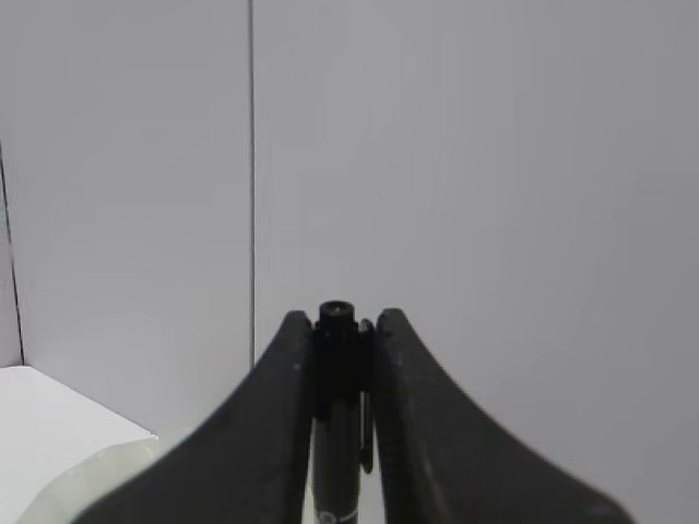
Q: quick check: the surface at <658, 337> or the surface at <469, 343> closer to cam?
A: the surface at <658, 337>
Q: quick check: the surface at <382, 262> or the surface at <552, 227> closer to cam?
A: the surface at <552, 227>
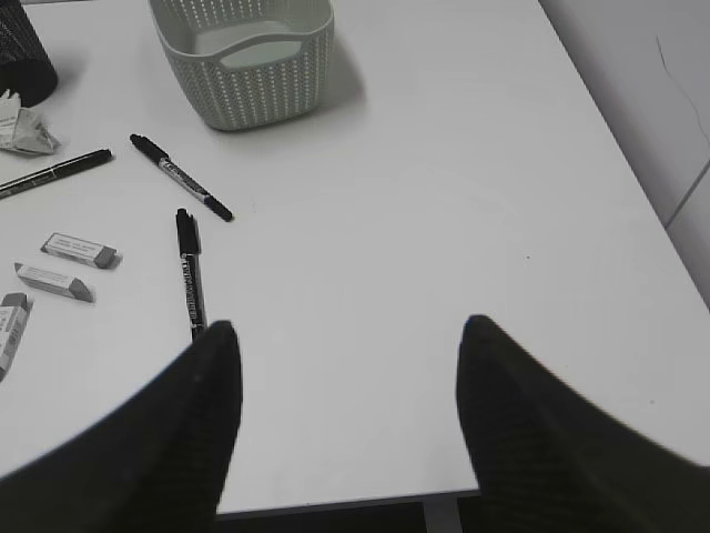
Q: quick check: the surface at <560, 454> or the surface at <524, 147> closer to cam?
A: the surface at <560, 454>
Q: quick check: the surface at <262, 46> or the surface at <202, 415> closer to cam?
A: the surface at <202, 415>
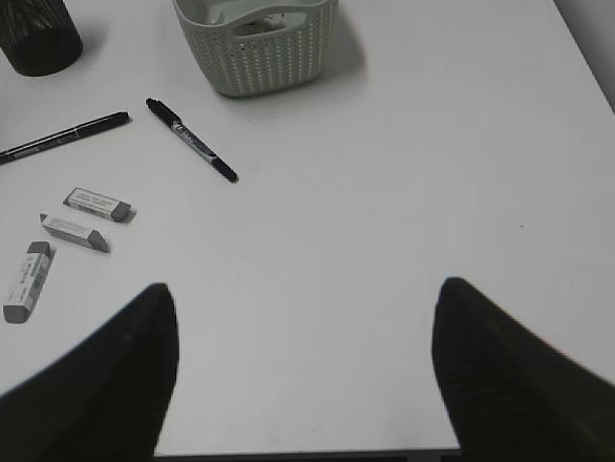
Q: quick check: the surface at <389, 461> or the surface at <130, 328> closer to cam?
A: the surface at <130, 328>
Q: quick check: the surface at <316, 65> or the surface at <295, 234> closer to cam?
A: the surface at <295, 234>
